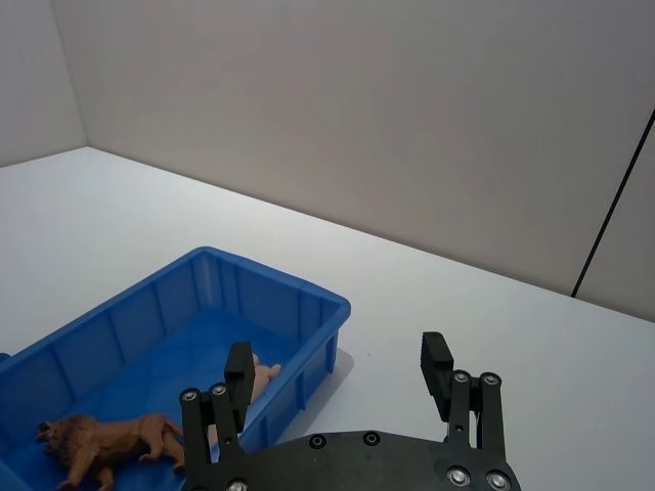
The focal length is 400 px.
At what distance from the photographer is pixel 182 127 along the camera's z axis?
0.72 meters

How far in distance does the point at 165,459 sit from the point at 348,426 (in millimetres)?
140

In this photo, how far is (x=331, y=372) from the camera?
0.37 m

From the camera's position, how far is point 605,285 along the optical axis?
46.8 centimetres

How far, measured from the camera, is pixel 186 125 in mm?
717

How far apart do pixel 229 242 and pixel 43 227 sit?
0.901 ft

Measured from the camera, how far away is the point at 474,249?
536 mm

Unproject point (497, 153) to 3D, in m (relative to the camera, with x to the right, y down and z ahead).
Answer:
(0.201, -0.108, 0.469)

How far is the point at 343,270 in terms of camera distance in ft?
1.71

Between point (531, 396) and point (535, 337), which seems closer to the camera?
point (531, 396)

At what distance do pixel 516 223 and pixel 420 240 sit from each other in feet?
0.43

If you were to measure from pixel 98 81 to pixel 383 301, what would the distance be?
2.373ft

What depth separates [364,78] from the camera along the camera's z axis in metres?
0.51

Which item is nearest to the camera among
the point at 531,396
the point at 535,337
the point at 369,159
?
the point at 531,396

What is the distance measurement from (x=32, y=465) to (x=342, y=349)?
0.848ft

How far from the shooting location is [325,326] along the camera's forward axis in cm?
32.5

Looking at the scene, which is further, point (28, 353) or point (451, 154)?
point (451, 154)

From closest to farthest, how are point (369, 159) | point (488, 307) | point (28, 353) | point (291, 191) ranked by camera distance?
1. point (28, 353)
2. point (488, 307)
3. point (369, 159)
4. point (291, 191)

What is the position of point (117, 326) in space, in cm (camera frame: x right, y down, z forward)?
(-17.7, 6.9, 34.0)

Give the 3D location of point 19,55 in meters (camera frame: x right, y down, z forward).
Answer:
(-0.561, -0.350, 0.734)

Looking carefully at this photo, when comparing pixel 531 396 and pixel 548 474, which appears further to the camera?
pixel 531 396

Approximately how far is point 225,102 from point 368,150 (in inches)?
10.24

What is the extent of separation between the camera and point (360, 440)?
103mm
